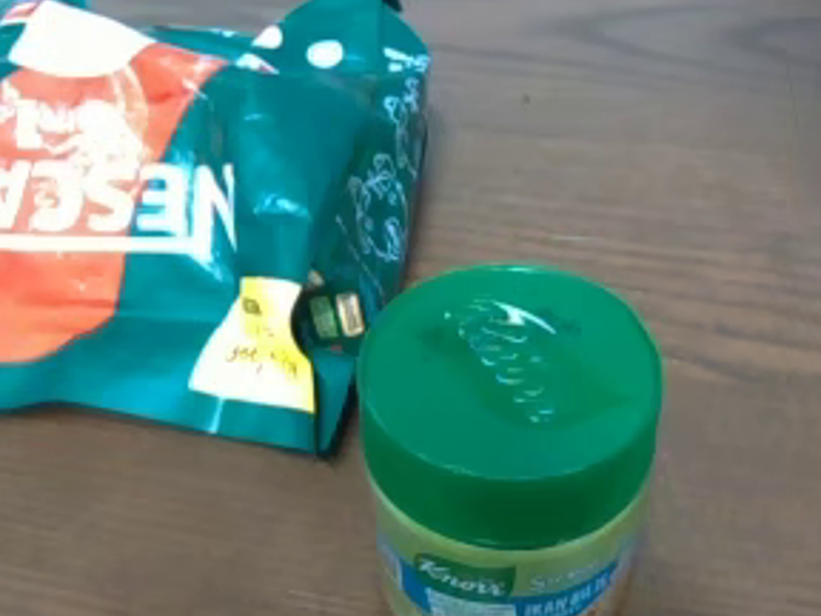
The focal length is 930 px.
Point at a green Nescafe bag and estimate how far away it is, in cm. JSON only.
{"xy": [89, 226], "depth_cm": 29.1}
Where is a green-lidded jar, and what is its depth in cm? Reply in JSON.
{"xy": [508, 360], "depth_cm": 19.9}
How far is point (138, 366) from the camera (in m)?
0.289
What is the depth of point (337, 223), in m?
0.283
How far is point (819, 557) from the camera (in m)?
0.259
